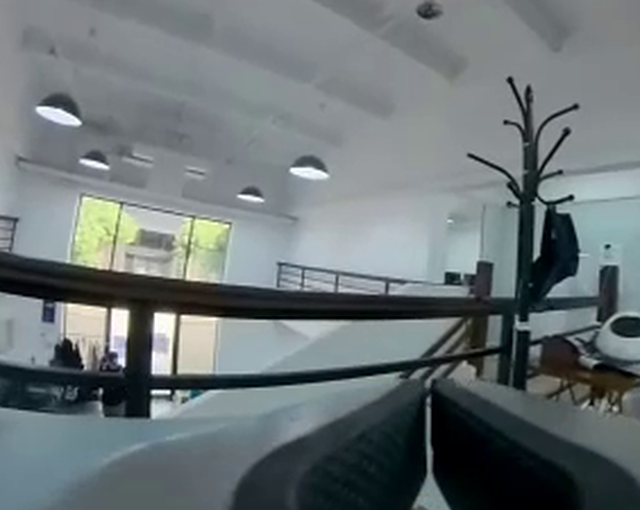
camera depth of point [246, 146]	606.0 cm
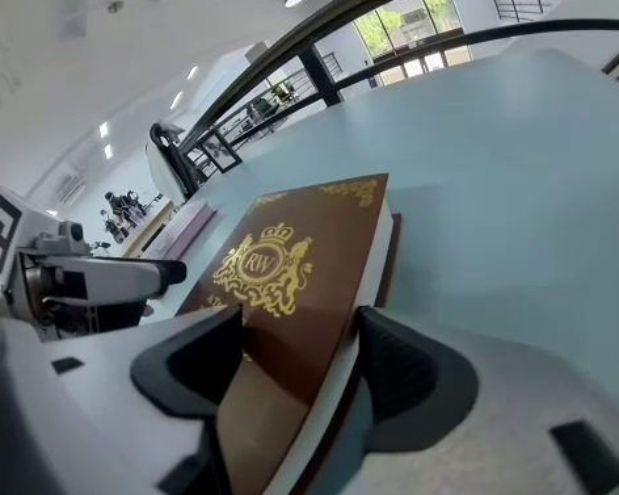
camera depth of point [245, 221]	16.4 cm
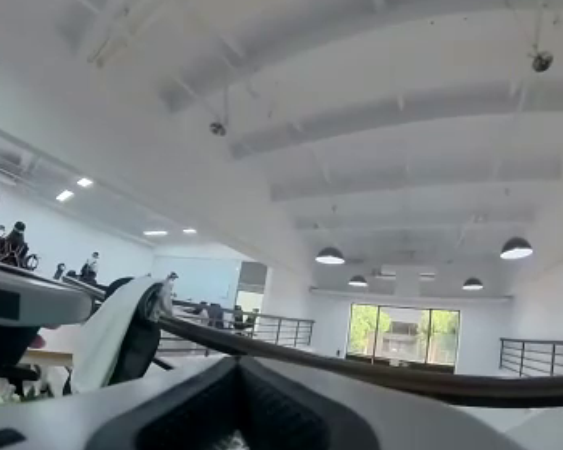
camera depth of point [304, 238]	623.9 cm
